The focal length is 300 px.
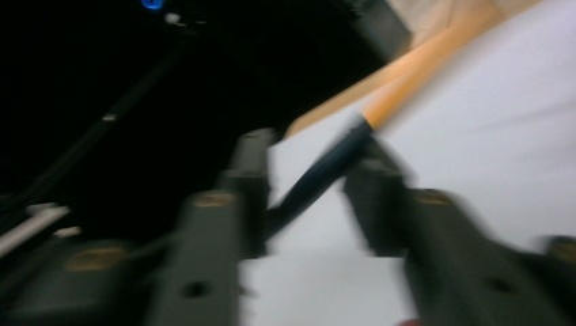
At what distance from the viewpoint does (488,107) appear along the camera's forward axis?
0.817ft

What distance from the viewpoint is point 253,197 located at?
82 mm

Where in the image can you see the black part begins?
[326,169]

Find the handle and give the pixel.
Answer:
(420, 75)

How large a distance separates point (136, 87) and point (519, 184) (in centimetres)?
129.1

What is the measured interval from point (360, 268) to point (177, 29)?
135.2cm

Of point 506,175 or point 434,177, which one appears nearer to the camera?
point 506,175

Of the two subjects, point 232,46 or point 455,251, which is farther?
point 232,46

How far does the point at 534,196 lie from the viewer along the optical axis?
0.584ft

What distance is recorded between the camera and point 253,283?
351 millimetres

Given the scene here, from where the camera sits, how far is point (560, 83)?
21.3cm

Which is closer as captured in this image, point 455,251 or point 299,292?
point 455,251

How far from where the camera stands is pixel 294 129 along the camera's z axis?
2.146 feet

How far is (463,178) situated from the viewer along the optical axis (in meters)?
0.223

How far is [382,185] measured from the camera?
0.079 m

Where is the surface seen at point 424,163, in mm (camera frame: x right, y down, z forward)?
(123, 1, 265)

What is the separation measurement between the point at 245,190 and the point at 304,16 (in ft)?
4.513

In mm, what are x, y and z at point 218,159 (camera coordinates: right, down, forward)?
(-313, -15, 1330)

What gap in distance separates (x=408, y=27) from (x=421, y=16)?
0.303m
